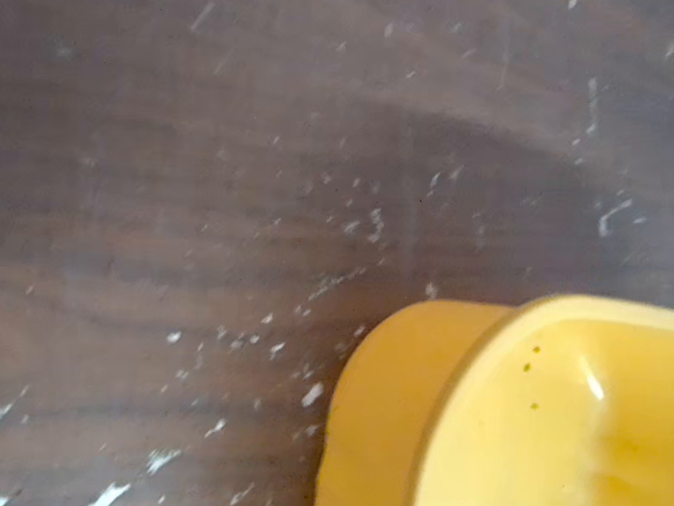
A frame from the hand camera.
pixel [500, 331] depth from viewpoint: 15.0 centimetres
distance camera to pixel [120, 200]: 16.3 centimetres
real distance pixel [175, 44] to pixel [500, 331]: 11.2 centimetres
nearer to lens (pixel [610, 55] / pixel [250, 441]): pixel [250, 441]
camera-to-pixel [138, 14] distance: 16.1 centimetres
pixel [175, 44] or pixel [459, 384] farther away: pixel [175, 44]
